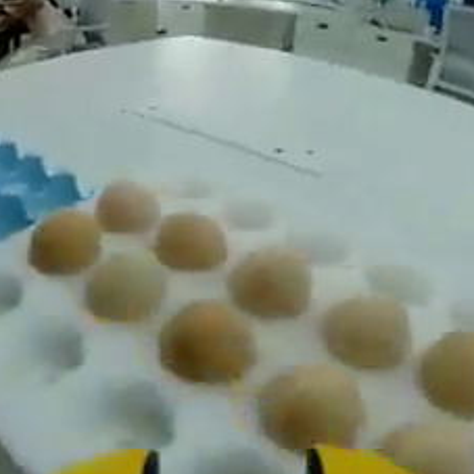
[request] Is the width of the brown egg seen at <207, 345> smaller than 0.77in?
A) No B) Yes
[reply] A) No
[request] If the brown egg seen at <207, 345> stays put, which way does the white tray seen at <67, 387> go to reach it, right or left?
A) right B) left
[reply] A) right
